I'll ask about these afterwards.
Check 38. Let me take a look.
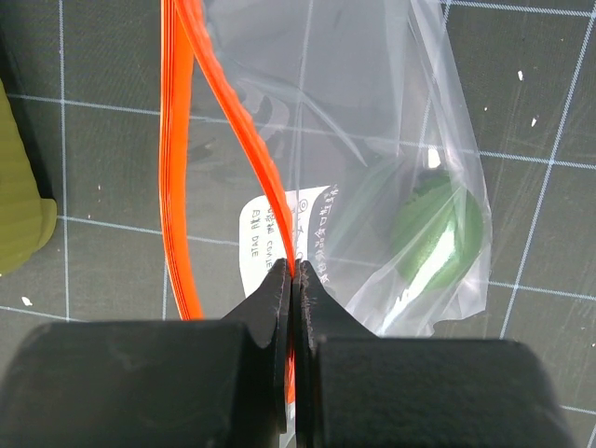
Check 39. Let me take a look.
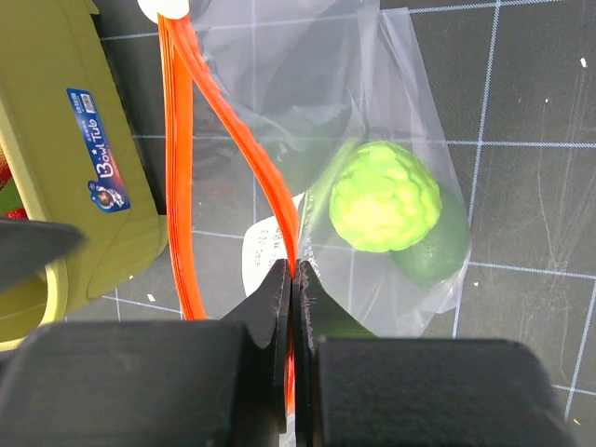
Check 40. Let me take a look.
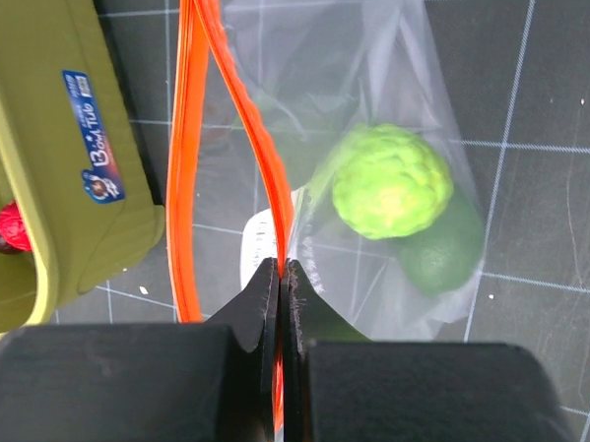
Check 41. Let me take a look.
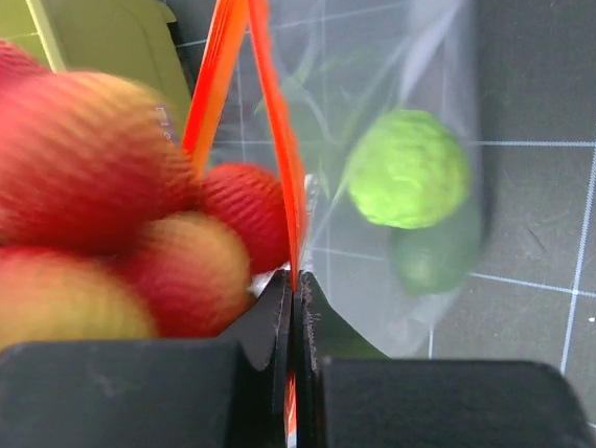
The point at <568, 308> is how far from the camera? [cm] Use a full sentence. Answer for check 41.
Relative to the camera, the point at <568, 308> sits at a depth of 30.4 cm.
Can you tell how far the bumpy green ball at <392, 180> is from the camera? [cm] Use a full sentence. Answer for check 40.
Relative to the camera, the bumpy green ball at <392, 180> sits at a depth of 28.7 cm.
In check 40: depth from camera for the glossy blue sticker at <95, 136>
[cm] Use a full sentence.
The glossy blue sticker at <95, 136> is at a depth of 34.0 cm.
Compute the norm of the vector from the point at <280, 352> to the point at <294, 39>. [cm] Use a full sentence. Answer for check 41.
A string stretched from the point at <280, 352> to the point at <294, 39> would measure 36.2 cm.
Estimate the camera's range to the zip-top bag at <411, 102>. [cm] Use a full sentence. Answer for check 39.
The camera depth at the zip-top bag at <411, 102> is 32.0 cm.
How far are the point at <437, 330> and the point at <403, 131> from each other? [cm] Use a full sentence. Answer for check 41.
The distance separating the point at <437, 330> and the point at <403, 131> is roughly 18.2 cm.
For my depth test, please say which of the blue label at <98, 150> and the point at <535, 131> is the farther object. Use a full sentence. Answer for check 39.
Between the point at <535, 131> and the blue label at <98, 150>, the one that lies farther from the camera is the blue label at <98, 150>.
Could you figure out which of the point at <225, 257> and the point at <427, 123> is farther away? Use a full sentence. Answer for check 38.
Of the pair the point at <225, 257> and the point at <427, 123>, the one farther out is the point at <225, 257>.
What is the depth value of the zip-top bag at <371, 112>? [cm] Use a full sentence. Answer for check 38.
The zip-top bag at <371, 112> has a depth from the camera of 29.8 cm.
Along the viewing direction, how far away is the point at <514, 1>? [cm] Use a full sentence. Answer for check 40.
The camera sees the point at <514, 1> at a depth of 27.8 cm.
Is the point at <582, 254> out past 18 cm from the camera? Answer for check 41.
Yes
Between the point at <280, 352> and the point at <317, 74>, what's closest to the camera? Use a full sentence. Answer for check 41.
The nearer to the camera, of the point at <280, 352> and the point at <317, 74>, is the point at <280, 352>.
